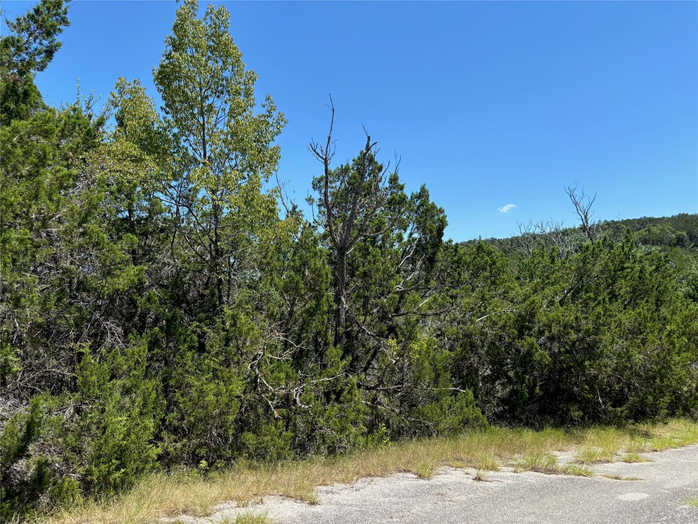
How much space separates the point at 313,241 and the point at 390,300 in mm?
2306

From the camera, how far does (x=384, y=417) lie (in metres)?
8.98

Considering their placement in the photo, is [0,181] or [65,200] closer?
[0,181]

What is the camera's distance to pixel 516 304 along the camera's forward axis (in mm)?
11117

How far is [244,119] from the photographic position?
9.00m

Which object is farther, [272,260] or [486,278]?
[486,278]

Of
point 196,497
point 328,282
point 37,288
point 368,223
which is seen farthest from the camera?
point 368,223

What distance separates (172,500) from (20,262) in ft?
11.9

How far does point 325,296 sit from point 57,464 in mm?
5348

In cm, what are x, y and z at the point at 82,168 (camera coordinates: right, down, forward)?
(-462, -162, 715)

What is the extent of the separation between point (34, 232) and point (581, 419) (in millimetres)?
13380

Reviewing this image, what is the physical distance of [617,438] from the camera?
10164mm

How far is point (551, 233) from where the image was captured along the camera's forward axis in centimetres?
3588

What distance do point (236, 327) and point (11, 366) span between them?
3.40m

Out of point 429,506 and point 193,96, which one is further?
point 193,96

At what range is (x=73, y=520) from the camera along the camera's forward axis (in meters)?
4.30

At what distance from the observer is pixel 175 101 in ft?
29.6

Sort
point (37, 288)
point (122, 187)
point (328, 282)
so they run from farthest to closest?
point (328, 282) > point (122, 187) > point (37, 288)

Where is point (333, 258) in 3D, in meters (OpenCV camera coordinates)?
(-0.41, -0.08, 11.02)

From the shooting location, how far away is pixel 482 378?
35.7 ft

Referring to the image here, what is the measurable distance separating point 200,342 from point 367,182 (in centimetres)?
605

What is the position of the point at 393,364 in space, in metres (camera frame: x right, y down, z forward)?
(1.00, 2.29, 9.25)

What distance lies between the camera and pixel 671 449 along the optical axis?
969 centimetres
